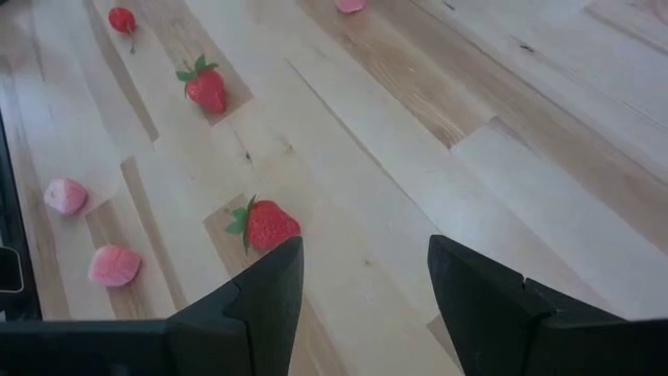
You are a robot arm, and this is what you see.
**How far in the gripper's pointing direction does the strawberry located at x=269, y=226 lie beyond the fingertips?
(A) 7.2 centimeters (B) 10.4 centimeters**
(B) 10.4 centimeters

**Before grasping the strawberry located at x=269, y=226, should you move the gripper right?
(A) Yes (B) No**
(B) No

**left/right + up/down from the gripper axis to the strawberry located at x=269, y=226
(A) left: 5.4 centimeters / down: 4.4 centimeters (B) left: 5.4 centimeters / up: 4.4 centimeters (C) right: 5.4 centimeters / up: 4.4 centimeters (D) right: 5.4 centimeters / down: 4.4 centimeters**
(A) left: 5.4 centimeters / down: 4.4 centimeters

